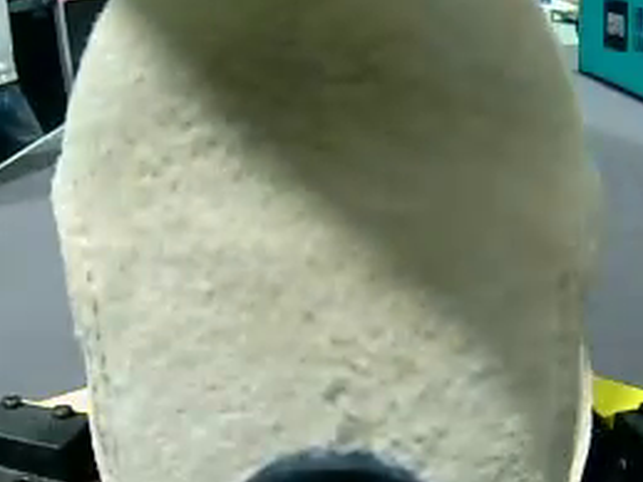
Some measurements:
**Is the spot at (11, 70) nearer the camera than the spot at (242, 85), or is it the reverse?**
The spot at (242, 85)

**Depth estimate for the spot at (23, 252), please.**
26.0 centimetres

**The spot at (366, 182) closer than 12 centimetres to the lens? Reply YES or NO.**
YES

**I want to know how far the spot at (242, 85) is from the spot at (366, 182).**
1.6 centimetres

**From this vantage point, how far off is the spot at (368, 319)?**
5.3 centimetres

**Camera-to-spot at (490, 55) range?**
5.0 centimetres

